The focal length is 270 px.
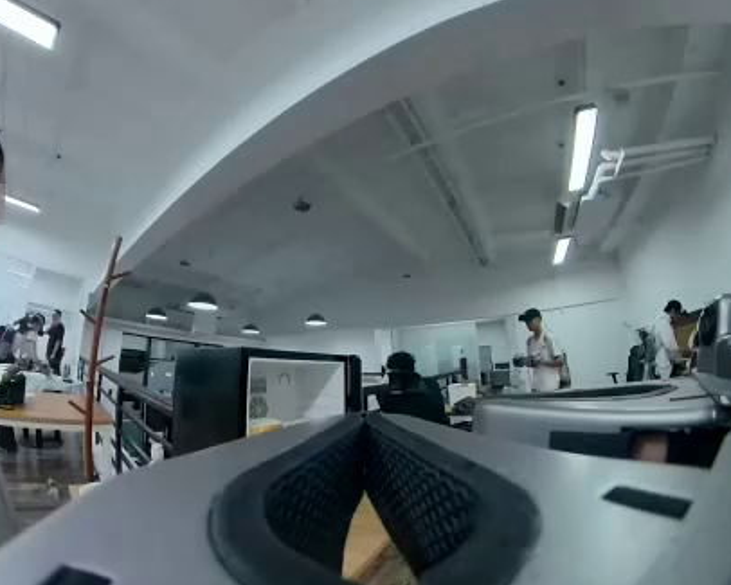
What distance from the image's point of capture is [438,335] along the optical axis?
17.965ft

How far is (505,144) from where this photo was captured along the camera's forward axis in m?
2.59

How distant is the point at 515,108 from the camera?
2.09 m

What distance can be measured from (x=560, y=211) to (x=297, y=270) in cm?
438.9

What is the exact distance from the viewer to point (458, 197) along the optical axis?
335.5 centimetres

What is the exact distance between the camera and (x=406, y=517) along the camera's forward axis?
0.256 ft

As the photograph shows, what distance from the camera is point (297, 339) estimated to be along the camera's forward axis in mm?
5859

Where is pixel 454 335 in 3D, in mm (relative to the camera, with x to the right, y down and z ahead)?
(1830, 892, 5423)

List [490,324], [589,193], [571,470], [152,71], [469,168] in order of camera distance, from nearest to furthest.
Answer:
[571,470]
[152,71]
[589,193]
[469,168]
[490,324]

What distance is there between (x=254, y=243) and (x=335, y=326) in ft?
8.12

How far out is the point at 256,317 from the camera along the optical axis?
608.2 cm

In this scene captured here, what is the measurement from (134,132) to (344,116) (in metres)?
2.62

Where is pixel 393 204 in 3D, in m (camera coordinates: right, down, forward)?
(0.384, -1.200, 3.572)

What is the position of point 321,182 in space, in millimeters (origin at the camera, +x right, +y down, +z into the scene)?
(-526, -1324, 3092)

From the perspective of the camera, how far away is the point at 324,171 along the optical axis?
9.630ft

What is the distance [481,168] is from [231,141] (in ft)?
9.38

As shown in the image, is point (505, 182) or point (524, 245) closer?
point (505, 182)

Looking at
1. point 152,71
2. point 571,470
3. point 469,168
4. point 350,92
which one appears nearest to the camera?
point 571,470

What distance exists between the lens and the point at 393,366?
6.660ft

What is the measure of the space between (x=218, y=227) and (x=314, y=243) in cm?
153.0

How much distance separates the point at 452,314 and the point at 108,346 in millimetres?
7411

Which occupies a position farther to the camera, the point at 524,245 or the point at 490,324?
the point at 490,324
